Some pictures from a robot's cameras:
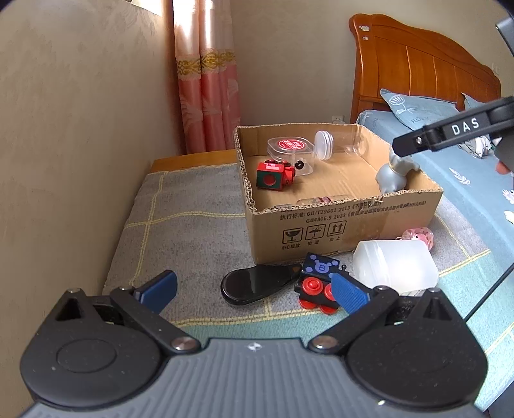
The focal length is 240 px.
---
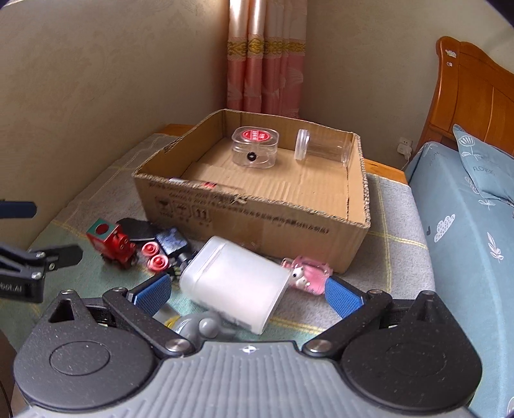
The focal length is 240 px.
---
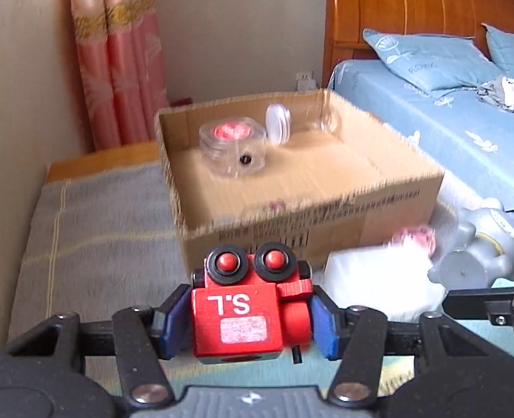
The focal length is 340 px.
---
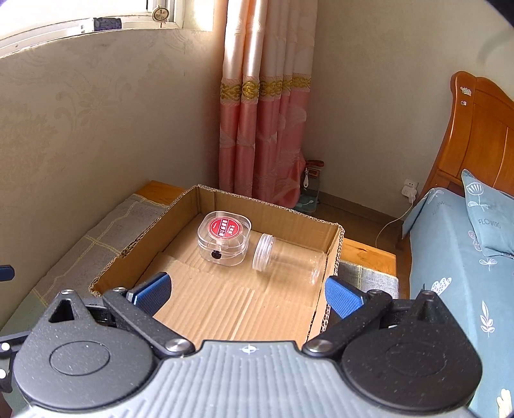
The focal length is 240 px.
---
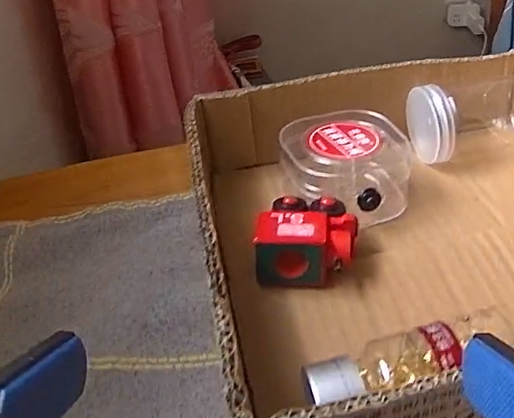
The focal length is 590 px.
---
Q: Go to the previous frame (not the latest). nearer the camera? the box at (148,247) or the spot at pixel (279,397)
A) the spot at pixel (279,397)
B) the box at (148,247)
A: A
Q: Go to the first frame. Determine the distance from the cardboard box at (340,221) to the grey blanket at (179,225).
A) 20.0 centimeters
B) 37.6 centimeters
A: A
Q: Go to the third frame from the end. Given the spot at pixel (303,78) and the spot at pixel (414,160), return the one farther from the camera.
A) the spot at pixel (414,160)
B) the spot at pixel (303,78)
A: B
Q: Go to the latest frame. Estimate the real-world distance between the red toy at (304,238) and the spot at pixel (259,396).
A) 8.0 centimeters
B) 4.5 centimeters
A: A
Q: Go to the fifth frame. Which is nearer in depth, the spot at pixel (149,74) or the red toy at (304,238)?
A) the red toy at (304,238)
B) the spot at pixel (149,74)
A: A
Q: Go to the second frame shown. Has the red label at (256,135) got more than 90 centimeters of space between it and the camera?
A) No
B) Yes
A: A
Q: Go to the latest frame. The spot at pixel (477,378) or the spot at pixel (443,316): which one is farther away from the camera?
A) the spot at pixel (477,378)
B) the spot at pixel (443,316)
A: B
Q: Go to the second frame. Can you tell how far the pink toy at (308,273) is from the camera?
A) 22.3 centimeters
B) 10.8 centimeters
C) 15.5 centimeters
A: A
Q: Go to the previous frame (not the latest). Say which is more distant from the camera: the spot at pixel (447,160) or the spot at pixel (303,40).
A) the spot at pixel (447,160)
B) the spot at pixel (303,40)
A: A
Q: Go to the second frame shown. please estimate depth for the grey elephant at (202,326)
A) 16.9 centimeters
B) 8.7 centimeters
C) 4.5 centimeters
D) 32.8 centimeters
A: A
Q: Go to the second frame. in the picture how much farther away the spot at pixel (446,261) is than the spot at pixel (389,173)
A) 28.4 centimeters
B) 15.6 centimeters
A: B
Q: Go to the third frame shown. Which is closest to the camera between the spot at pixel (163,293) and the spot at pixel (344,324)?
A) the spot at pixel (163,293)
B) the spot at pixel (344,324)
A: B
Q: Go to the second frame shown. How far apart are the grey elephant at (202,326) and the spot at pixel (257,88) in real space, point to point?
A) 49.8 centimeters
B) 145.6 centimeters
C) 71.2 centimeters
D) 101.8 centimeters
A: C
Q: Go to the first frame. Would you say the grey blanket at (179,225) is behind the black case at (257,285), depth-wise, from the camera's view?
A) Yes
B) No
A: A
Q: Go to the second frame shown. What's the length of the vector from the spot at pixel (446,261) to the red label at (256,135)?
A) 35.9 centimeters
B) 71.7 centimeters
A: B
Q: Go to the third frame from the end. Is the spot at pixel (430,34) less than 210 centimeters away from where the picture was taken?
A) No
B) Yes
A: B
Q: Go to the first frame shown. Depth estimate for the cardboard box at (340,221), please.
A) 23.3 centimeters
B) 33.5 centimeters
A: A
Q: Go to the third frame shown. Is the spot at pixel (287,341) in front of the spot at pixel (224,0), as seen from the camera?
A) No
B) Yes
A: B
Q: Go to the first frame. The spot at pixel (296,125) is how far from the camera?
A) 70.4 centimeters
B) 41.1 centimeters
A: B
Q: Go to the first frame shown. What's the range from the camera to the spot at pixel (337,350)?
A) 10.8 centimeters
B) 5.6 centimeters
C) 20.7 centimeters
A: B
